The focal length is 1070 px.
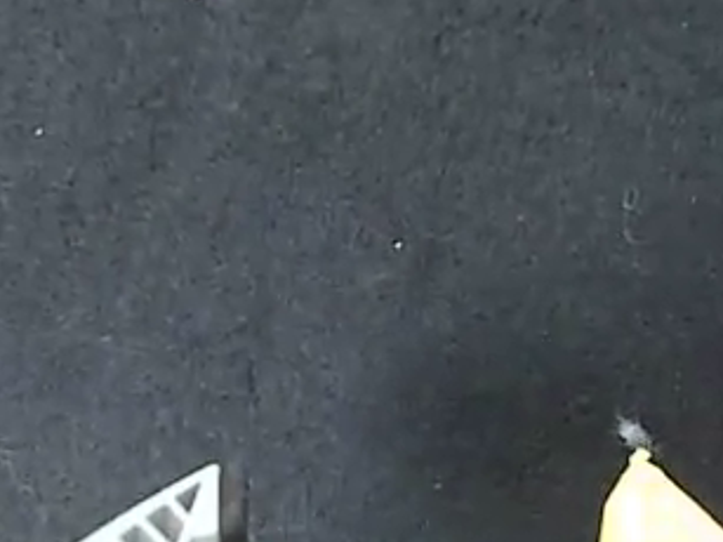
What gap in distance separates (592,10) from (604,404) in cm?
6.3

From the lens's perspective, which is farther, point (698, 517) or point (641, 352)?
point (641, 352)

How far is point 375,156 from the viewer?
17.5 cm

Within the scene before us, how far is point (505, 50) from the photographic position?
0.578 ft

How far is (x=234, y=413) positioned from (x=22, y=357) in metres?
0.04

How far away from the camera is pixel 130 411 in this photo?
0.566 feet

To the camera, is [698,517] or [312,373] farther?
[312,373]

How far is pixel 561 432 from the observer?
0.574 ft

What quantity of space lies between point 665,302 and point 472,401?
35 millimetres

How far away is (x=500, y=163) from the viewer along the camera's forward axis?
17.6 centimetres

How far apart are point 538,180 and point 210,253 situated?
5.4 centimetres

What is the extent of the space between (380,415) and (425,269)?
25 mm

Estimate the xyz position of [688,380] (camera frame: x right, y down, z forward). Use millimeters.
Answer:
(53, 18, 176)

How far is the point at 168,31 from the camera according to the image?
0.17 metres

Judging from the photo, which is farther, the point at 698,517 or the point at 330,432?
the point at 330,432

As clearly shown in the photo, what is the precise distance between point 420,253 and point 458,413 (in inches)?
1.05

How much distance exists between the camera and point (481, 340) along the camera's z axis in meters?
0.17

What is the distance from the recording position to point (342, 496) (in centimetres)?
17.4

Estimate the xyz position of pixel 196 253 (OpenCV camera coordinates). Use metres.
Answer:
(-0.027, -0.003, 0.173)

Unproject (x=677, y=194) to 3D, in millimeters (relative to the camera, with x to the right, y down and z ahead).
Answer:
(50, -12, 177)

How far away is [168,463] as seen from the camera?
17.3 centimetres
